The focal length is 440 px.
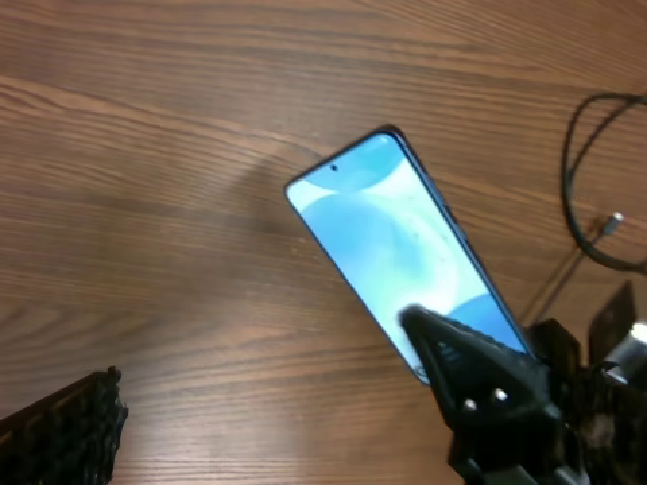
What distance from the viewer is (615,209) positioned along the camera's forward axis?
0.469 metres

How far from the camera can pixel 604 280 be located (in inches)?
18.82

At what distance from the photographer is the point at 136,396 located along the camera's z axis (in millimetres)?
358

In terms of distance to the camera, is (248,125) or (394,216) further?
(248,125)

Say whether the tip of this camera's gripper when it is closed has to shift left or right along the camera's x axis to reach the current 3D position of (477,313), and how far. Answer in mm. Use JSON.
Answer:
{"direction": "right", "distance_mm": 83}

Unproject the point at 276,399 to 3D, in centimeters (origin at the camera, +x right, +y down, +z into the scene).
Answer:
(-4.1, 14.0, 39.1)

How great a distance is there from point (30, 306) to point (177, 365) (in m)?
0.117

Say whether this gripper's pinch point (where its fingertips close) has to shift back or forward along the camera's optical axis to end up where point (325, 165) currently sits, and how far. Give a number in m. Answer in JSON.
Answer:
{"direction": "forward", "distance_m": 0.121}

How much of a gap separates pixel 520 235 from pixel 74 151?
1.327 ft

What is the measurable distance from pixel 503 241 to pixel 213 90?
30.5 cm

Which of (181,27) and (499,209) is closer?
(181,27)

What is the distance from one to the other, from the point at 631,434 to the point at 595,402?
0.012 m

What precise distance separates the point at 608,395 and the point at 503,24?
1.366ft

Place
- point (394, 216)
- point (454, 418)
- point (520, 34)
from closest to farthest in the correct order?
point (394, 216), point (454, 418), point (520, 34)

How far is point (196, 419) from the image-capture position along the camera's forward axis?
1.226 ft

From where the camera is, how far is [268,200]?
1.204 feet

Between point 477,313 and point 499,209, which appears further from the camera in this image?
point 499,209

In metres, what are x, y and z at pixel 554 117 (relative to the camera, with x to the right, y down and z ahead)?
(0.232, -0.125, 0.433)

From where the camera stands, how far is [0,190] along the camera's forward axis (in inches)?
12.40

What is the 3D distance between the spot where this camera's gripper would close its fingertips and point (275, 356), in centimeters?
30.1

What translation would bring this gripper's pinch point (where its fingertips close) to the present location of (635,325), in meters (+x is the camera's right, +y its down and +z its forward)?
(0.140, 0.004, 0.098)

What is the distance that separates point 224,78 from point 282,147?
6.9 centimetres

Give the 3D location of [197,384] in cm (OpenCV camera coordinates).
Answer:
(-10.6, 12.0, 37.0)

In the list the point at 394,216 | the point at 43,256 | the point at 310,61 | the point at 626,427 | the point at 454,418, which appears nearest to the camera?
the point at 626,427

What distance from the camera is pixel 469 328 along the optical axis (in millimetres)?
238

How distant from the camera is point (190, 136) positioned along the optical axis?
344mm

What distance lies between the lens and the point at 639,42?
449 mm
